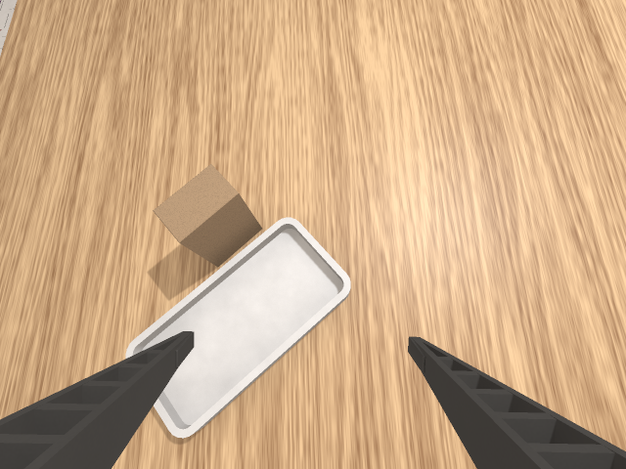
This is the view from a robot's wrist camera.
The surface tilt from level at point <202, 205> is 0°.
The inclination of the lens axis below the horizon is 72°.
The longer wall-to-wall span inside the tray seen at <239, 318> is 10.0 inches.
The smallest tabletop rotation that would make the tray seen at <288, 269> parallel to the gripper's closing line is 42°.
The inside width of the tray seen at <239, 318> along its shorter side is 4.6 inches.
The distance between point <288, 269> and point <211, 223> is 5.0 inches.
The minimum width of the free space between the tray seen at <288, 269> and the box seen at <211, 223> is 0.6 inches.
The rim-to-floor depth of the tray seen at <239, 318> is 0.8 inches.
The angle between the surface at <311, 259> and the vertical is 89°.
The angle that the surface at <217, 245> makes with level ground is 90°.
